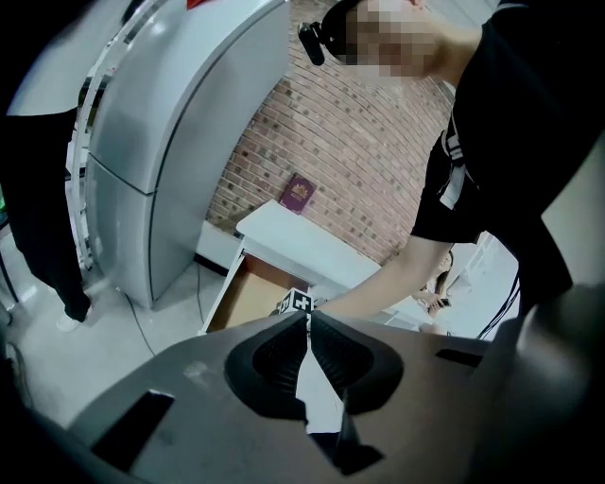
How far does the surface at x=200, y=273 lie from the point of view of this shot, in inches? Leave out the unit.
37
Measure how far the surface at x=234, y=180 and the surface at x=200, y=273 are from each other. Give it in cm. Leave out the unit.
73
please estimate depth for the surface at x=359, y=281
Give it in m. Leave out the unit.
0.56
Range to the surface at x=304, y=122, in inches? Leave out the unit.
28
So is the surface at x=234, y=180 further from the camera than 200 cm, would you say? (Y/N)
N
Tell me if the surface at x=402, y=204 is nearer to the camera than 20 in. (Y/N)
N
